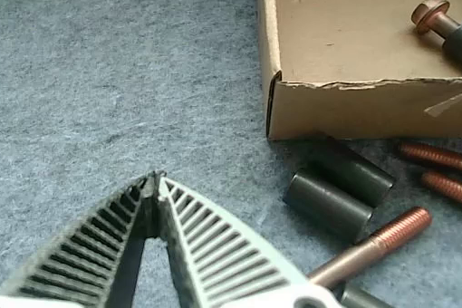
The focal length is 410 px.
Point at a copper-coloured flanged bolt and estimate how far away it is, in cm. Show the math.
Position in the image: (428, 15)
Edge pixels: (424, 0), (443, 37)
Span in the image = √((443 − 424)² + (37 − 0)²) = 42 px
Actual span ≈ 2.3 cm
Depth = focal length × actual span ÷ span in the image = 410 × 2.3 ÷ 42 = 22.5 cm
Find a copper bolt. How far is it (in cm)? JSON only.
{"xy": [384, 241], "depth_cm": 16.4}
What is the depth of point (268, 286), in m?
0.083
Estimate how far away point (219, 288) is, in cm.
8.4
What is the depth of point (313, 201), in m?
0.172
